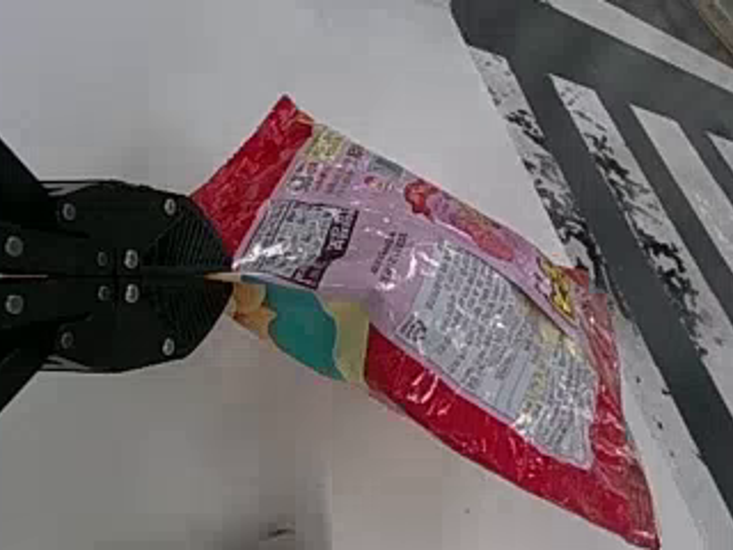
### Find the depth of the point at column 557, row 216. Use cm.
Measured from the camera, the point at column 557, row 216 is 197.4 cm away.

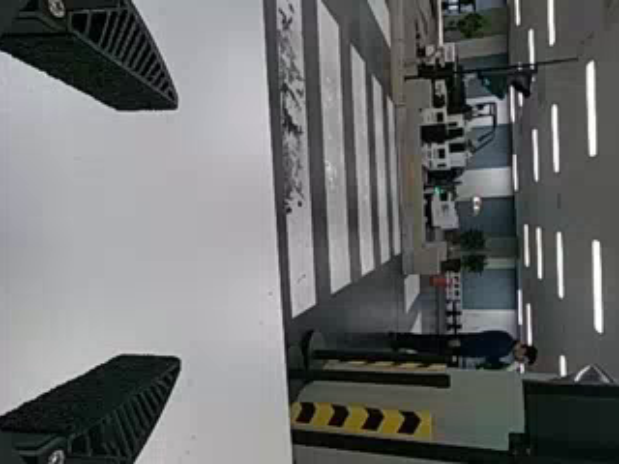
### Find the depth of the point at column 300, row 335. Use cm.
Measured from the camera, the point at column 300, row 335 is 260.4 cm away.

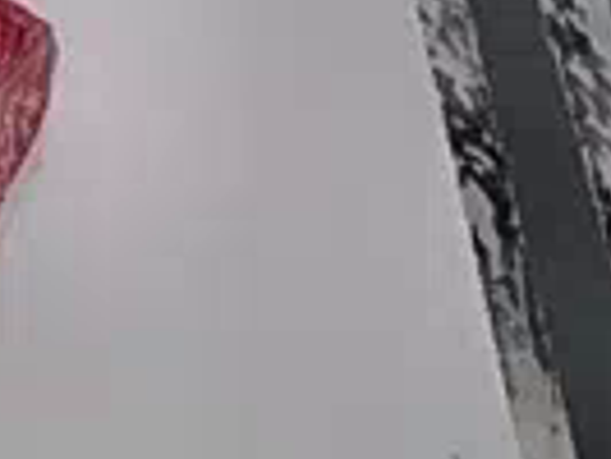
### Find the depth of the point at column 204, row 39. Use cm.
Measured from the camera, the point at column 204, row 39 is 36.7 cm away.

